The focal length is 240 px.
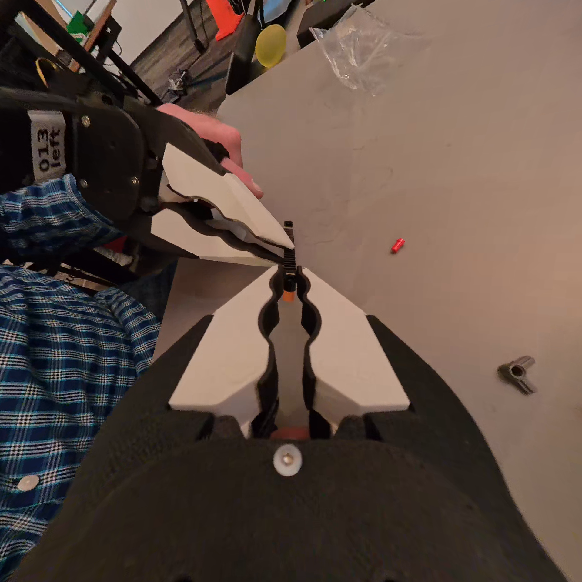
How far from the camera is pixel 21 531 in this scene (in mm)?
171

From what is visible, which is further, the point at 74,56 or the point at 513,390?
the point at 74,56

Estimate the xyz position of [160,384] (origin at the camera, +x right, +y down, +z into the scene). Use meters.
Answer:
(-0.037, 0.026, 0.068)

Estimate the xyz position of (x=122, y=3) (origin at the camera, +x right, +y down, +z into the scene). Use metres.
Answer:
(-2.199, -3.758, 3.195)

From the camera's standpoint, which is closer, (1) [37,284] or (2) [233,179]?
(2) [233,179]

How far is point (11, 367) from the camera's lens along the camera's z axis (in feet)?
0.63

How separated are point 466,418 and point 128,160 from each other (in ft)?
0.70

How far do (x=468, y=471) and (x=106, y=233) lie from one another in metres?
0.40

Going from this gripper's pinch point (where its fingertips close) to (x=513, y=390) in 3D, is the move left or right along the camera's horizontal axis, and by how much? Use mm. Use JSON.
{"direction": "right", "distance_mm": 115}

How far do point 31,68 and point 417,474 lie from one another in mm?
1684

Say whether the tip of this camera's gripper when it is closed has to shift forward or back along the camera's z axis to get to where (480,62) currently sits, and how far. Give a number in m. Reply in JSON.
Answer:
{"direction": "forward", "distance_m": 0.049}

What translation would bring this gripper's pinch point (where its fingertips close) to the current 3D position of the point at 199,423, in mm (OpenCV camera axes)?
(-23, 47, -93)

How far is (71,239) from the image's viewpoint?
0.31 metres

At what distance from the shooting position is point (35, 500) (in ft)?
0.57

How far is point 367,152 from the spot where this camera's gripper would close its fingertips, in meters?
0.15

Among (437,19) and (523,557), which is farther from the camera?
(437,19)

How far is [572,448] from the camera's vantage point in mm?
111

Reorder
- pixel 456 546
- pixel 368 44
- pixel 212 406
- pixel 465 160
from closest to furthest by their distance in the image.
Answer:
pixel 456 546 → pixel 212 406 → pixel 465 160 → pixel 368 44

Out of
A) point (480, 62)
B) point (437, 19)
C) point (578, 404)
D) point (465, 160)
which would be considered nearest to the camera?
point (578, 404)

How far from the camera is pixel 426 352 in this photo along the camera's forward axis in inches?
5.96

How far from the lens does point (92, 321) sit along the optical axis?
0.928 ft

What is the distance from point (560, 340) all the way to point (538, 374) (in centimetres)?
2.1

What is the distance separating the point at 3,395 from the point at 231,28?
142.59 inches

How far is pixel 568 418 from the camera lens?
11.4cm

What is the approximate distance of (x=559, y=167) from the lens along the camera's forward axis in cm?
15.0

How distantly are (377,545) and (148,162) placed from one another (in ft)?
0.67

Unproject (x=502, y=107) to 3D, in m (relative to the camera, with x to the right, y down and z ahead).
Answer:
(0.156, -0.135, 0.180)
